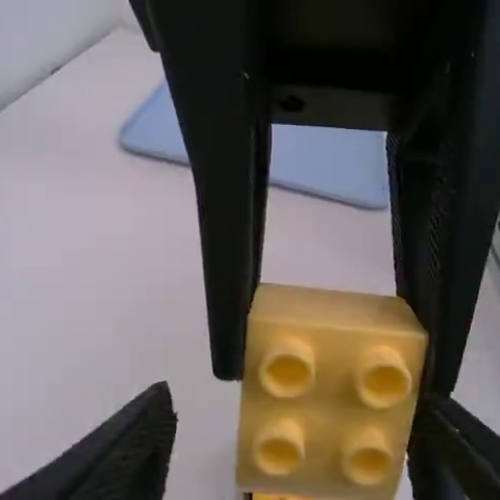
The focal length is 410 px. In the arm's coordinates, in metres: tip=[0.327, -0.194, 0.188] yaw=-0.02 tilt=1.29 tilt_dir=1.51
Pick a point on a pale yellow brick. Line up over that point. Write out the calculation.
Pale yellow brick: pixel (333, 407)
Spot straight below the gripper: (290, 401)
Gap right in the image ≈ 0.004 m
Gap up in the image ≈ -0.012 m
Image right, in the arm's axes = (cos(yaw), sin(yaw)) = (cos(-0.02), sin(-0.02)) = (1.000, -0.020)
Image up, in the arm's axes = (-sin(yaw), cos(yaw)) = (0.020, 1.000)
Move = gap right × image right + gap up × image up = 0.004 × (1.000, -0.020) + (-0.012) × (0.020, 1.000) = (0.004, -0.012) m
Target = tip + move = (0.327, -0.194) + (0.004, -0.012) = (0.331, -0.206) m
Length of the move = √(0.004² + (-0.012)²) = 0.013 m
Lined up already (within 0.02 m)? 0.013 < 0.02, so yes
